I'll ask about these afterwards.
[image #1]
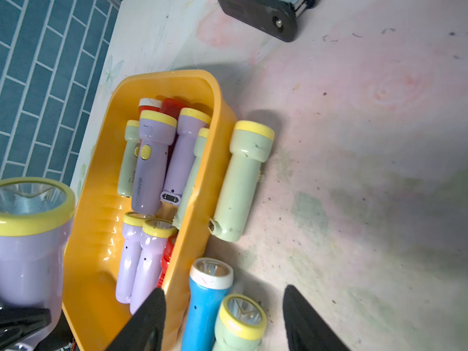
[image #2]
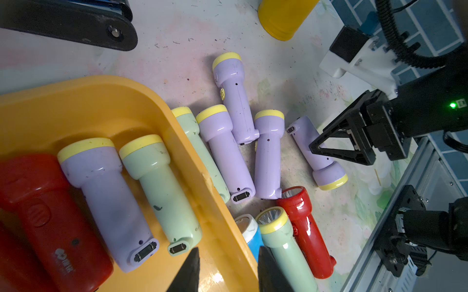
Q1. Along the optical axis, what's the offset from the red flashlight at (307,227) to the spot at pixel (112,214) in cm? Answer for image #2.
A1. -7.9 centimeters

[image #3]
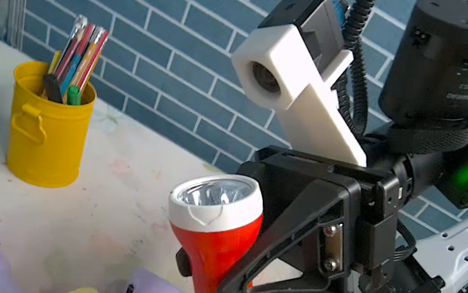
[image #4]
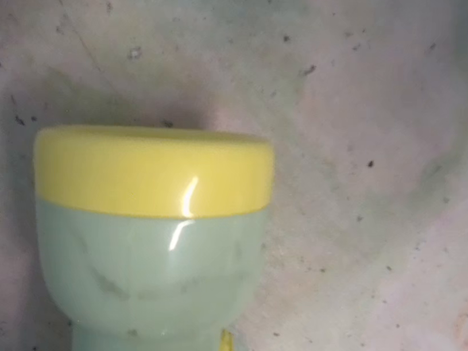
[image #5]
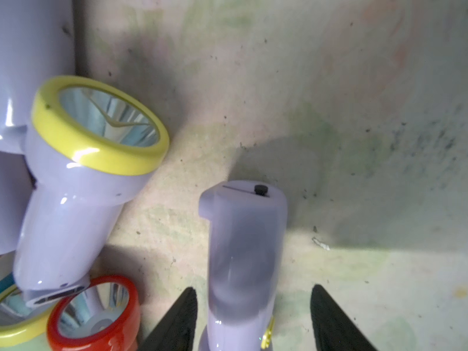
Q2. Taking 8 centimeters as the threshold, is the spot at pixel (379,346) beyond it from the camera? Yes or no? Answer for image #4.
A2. yes

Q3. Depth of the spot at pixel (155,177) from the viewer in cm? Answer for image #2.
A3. 17.0 centimeters

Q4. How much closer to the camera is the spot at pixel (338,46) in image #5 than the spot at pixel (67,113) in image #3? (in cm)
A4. 34.6 centimeters

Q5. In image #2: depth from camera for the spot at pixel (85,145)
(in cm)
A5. 14.9 centimeters

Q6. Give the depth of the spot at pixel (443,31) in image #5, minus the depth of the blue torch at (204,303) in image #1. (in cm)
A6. -12.0 centimeters

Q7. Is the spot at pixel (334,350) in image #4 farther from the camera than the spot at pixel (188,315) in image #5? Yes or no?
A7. yes

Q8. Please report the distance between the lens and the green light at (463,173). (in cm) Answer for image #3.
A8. 26.4 centimeters

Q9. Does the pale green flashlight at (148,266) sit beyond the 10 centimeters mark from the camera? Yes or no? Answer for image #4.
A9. no

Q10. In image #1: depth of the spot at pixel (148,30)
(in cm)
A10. 45.1 centimeters

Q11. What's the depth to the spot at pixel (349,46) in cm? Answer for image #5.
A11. 8.3 centimeters

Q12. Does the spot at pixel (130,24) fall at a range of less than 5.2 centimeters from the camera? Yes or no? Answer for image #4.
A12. no

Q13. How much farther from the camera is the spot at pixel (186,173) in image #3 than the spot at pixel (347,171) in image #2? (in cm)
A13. 32.2 centimeters

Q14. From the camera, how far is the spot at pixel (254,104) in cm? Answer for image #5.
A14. 9.8 centimeters

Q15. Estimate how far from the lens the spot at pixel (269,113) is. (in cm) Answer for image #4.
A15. 10.6 centimeters

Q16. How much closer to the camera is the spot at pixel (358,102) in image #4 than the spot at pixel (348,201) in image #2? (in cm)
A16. 20.7 centimeters

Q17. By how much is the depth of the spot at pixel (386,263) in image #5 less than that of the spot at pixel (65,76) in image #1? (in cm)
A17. 42.1 centimeters

